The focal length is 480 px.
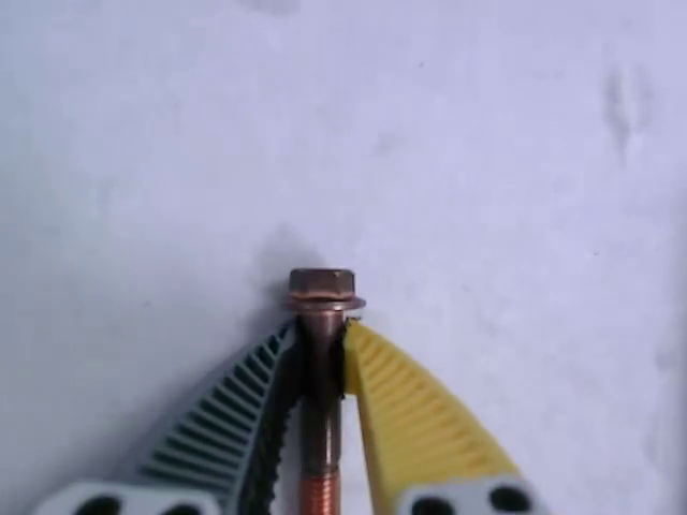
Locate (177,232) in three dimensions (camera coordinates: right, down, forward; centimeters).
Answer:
(-4.0, -0.6, 11.6)

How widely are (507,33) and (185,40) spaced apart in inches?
3.53

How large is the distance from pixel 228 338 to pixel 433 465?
0.184 feet

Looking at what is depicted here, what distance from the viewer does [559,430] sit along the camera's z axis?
132 millimetres

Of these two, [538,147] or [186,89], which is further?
[538,147]

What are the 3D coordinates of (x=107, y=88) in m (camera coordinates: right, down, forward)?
(-0.056, -0.040, 0.115)

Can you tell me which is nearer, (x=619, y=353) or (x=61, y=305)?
(x=61, y=305)

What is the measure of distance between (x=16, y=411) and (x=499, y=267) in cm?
12.1

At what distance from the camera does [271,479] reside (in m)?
0.09

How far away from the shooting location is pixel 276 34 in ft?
0.41

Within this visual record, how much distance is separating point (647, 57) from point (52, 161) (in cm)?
17.3

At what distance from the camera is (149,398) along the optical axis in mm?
111

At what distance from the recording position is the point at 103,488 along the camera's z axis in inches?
2.95

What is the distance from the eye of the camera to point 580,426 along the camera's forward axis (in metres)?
0.13

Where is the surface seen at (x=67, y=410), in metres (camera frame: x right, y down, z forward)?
(-0.061, 0.033, 0.107)

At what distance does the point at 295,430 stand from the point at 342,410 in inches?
0.49

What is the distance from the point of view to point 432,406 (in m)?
0.10

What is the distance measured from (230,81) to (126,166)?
3.3 cm

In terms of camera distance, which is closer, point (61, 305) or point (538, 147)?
point (61, 305)

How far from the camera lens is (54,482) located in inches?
4.13

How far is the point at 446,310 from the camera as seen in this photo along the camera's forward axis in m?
0.13
